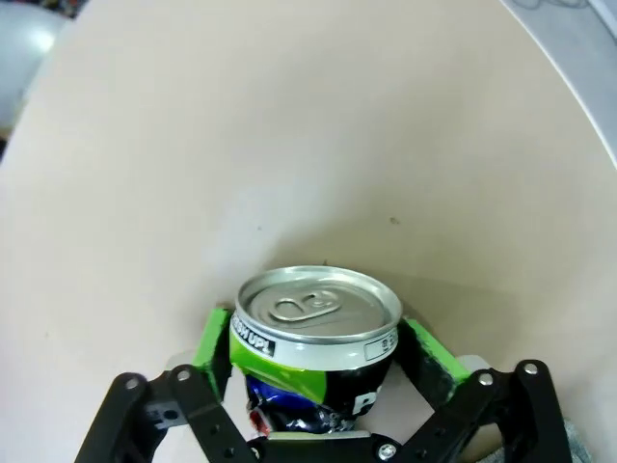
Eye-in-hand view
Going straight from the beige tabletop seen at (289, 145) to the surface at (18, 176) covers 180 millimetres.
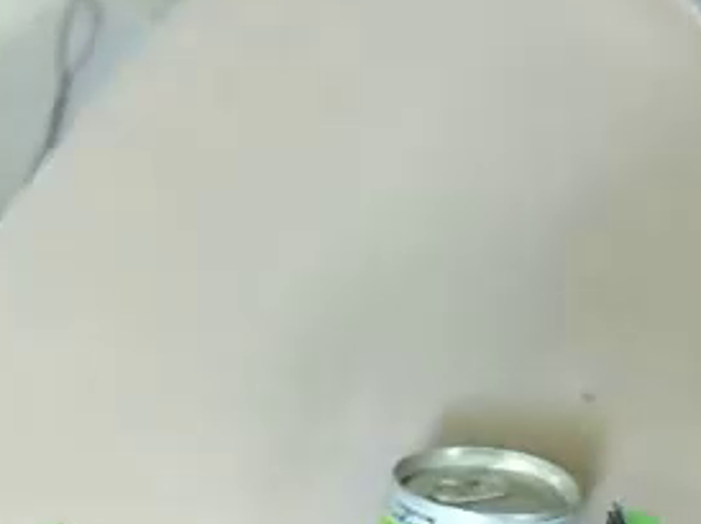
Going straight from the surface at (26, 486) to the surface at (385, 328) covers 165 millimetres.
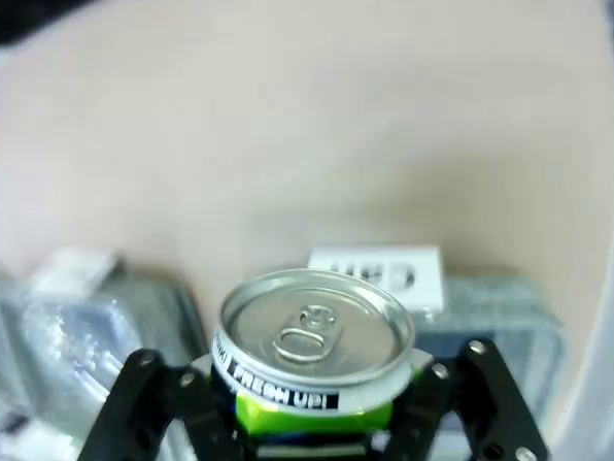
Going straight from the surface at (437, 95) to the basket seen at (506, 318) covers 183 millimetres.
